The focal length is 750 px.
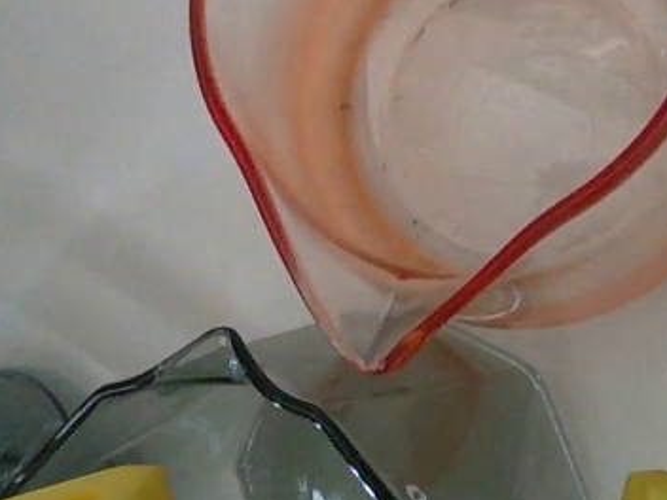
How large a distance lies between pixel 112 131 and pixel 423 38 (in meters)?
0.096

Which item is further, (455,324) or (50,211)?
(50,211)

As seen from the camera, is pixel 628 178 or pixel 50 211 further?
pixel 50 211

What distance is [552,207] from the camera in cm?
16.1

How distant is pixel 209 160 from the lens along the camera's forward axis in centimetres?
20.9

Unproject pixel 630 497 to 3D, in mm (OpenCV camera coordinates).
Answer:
(36, 30, 88)

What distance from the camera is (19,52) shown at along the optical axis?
9.24 inches

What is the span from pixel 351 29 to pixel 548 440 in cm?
11.3

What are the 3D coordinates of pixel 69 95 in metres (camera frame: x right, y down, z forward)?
(-0.079, -0.046, 0.227)

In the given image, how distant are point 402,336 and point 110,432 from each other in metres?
0.045

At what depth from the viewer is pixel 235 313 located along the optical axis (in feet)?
0.674

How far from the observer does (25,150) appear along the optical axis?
0.233 meters

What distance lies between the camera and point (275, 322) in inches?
7.92

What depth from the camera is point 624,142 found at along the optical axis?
0.553 ft

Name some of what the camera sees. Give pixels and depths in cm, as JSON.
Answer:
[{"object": "orange jug", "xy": [486, 69], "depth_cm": 18.1}]

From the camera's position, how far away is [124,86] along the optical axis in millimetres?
220

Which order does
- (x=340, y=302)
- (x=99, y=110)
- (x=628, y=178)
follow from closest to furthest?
1. (x=340, y=302)
2. (x=628, y=178)
3. (x=99, y=110)

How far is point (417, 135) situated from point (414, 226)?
23 millimetres
